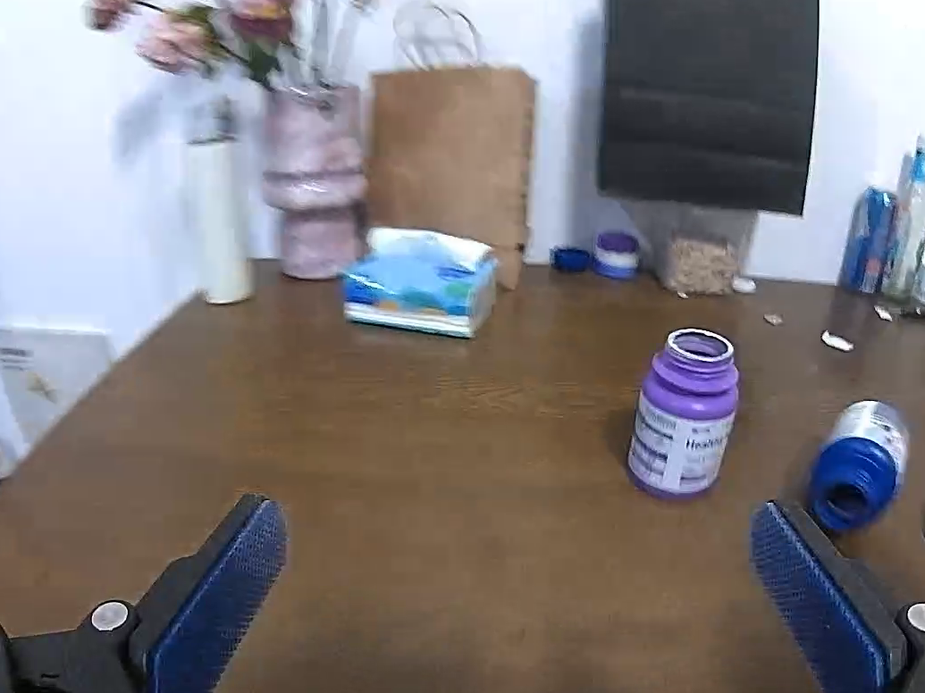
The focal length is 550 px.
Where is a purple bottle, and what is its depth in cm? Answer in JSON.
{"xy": [691, 386], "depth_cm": 30.4}
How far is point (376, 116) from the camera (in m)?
0.635
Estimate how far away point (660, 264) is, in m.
0.700
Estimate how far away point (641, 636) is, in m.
0.244
